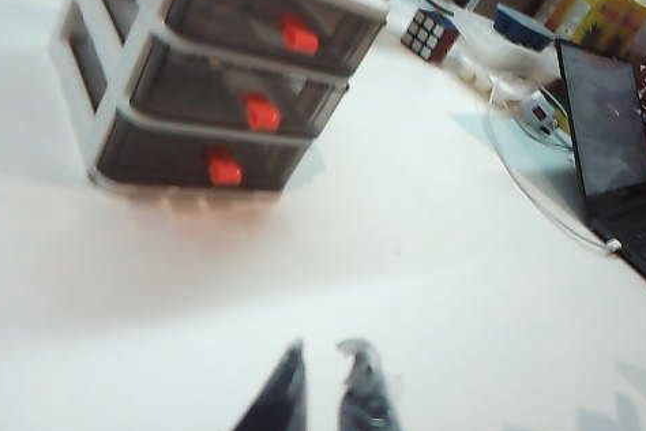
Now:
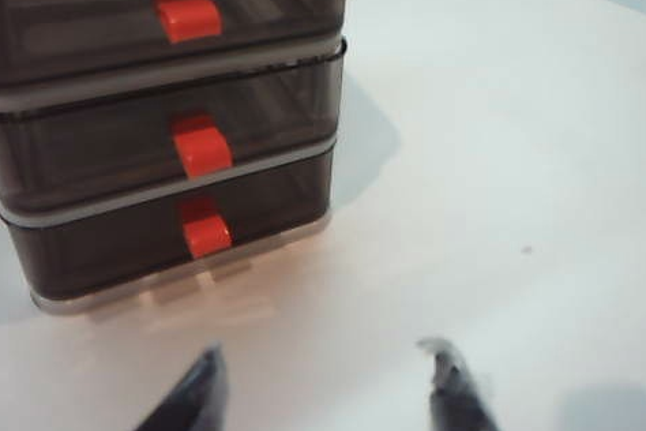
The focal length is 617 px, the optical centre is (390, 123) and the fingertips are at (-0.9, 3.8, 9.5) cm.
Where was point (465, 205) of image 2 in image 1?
[363, 215]
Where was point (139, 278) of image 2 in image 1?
[168, 187]
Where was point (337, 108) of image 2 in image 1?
[324, 122]
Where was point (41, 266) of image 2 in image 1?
[113, 154]
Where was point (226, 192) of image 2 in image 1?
[239, 151]
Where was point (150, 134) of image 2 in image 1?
[221, 94]
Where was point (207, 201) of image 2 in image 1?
[227, 151]
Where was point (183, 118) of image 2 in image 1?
[252, 92]
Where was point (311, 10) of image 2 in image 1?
[338, 58]
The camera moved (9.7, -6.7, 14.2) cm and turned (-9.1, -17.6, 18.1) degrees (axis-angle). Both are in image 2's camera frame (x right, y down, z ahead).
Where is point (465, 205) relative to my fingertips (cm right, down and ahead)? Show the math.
Match in image 1: (363, 215)
Lens distortion: small
With the camera's turn undone = (363, 215) rotated by (9.1, 17.6, -18.1) degrees = (568, 92)
Parallax in y = 92 - 205 = -113 px
Pixels from centre = 92 - 123 = -31 px
Depth = (focal length × move down - pixels from centre × move ahead) / parallax = (617 × (-6.7) - (-31) × 14.2) / (-113) = (-4133.9 - (-440.2)) / (-113) = -3693.7 / (-113) = 32.7 cm
Right of the camera = (x - centre x) × depth / focal length = (465 - 390) × 32.7 / 617 = 4.0 cm
Down from the camera = (y - centre y) × depth / focal length = (205 - 123) × 32.7 / 617 = 4.3 cm
Offset = (right, down, depth) - fingertips = (4.0, 4.3, 32.7) - (-0.9, 3.8, 9.5) = (4.9, 0.5, 23.2) cm
Between the fingers? no
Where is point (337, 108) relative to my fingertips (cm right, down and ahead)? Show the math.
Match in image 1: (324, 122)
Lens distortion: small
With the camera's turn undone = (324, 122) rotated by (9.1, 17.6, -18.1) degrees = (500, 14)
Parallax in x = 500 - 337 = 163 px
Pixels from centre = 500 - 390 = 110 px
Depth = (focal length × move right - pixels from centre × move ahead) / parallax = (617 × 9.7 - 110 × 14.2) / 163 = (5984.9 - 1562) / 163 = 4422.9 / 163 = 27.1 cm
Right of the camera = (x - centre x) × depth / focal length = (337 - 390) × 27.1 / 617 = -2.3 cm
Down from the camera = (y - centre y) × depth / focal length = (108 - 123) × 27.1 / 617 = -0.7 cm
Offset = (right, down, depth) - fingertips = (-2.3, -0.7, 27.1) - (-0.9, 3.8, 9.5) = (-1.4, -4.5, 17.6) cm
Between the fingers? no
